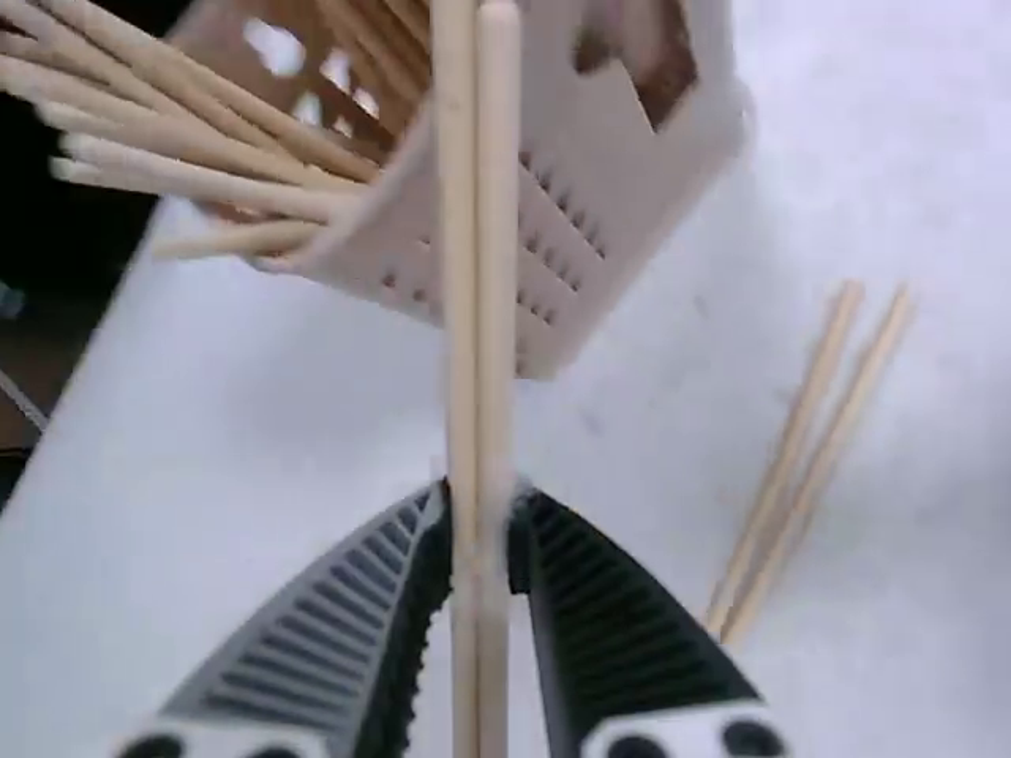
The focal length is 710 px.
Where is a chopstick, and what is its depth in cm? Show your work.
Pixel: (792, 532)
Endpoints: (730, 642), (909, 299)
Size in the image = √((909 − 730)² + (642 − 299)²) = 387 px
Physical size ≈ 13.6 cm
Distance from the camera = focal length × physical size ÷ size in the image = 710 × 13.6 ÷ 387 = 25.0 cm
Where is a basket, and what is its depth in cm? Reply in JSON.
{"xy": [634, 101], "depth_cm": 22.3}
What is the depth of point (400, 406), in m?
0.321
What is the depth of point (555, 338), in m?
0.282
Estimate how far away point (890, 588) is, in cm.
24.0
